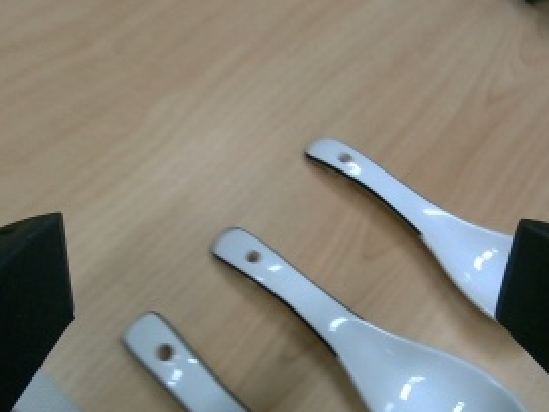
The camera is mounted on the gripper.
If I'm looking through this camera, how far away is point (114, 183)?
20.2 centimeters
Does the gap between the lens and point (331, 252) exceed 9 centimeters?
yes
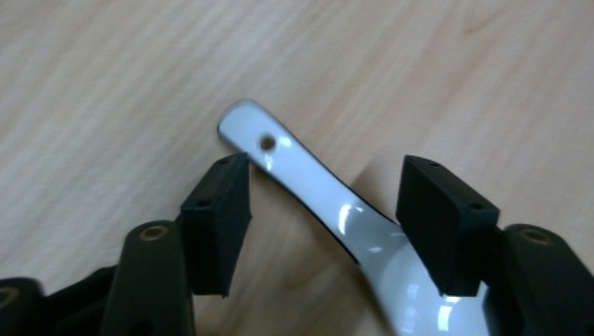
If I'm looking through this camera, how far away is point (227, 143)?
10.9 centimeters
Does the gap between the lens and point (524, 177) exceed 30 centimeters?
no
